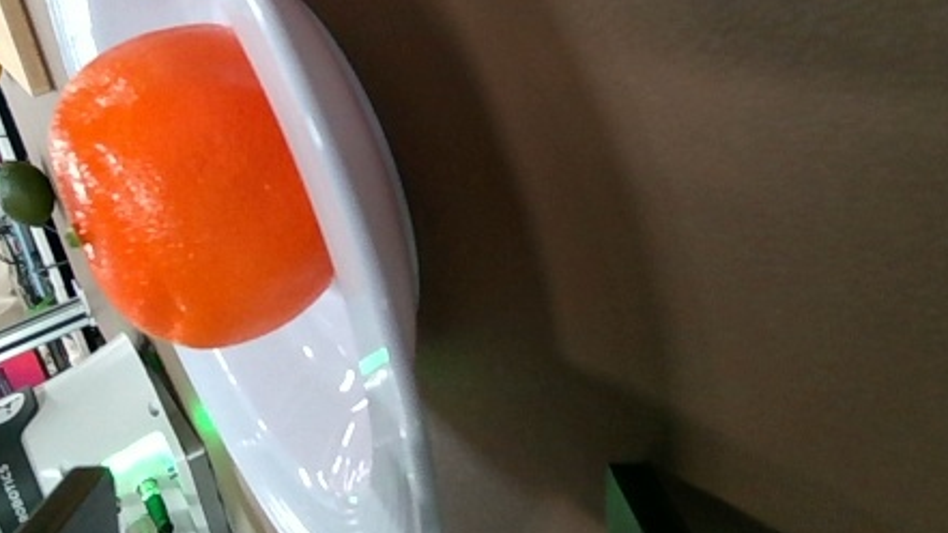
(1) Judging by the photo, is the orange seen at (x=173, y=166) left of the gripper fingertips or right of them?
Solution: Left
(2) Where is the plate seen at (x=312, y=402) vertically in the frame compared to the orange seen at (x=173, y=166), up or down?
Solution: Down
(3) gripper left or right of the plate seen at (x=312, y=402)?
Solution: Right
